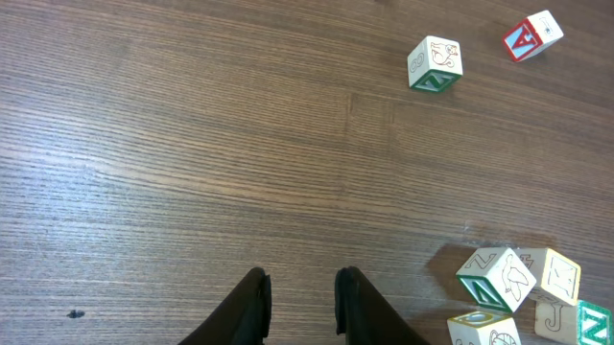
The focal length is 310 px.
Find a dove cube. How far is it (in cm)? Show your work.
Location: (495, 277)
Edge pixels: (474, 298), (520, 259)
Apparent size = √((520 - 474)² + (298 - 259)²) = 60 px
Physical size ≈ 4.1 cm
Distance = focal length · physical size / apparent size = 310 · 4.1 / 60 = 21.2 cm
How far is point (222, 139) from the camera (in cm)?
21.0
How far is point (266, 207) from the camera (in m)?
0.206
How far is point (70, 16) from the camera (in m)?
0.208
